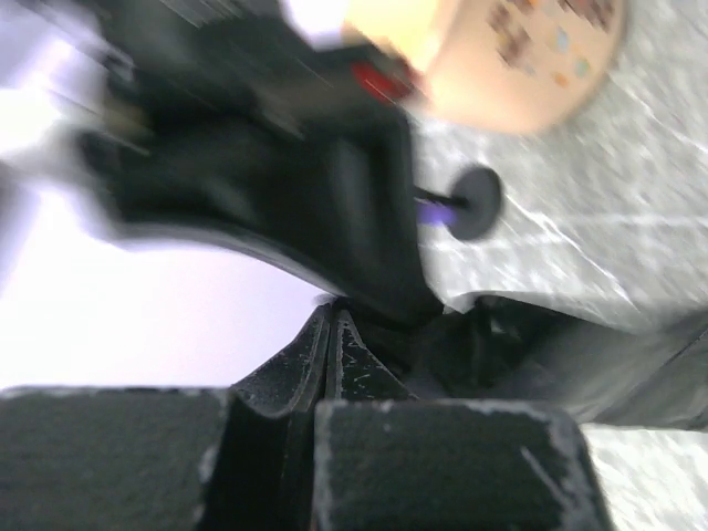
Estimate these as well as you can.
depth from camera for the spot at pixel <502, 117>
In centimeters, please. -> 49.9
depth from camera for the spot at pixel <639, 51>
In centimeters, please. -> 44.9
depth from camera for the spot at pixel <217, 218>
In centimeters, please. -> 12.0
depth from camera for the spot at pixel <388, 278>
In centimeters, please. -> 15.4
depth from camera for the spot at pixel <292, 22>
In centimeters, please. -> 12.2
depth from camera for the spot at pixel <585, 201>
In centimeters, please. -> 49.1
